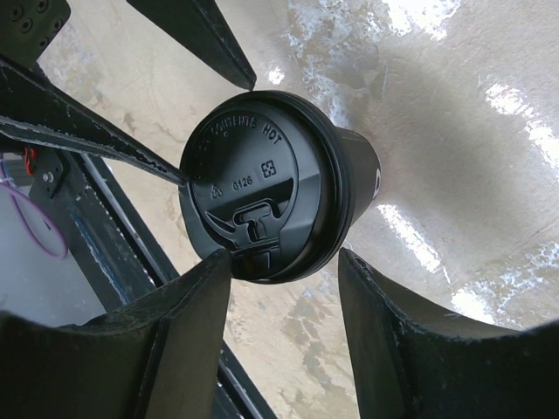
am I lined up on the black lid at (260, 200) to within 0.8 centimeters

no

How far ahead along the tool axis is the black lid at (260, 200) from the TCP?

0.7 inches

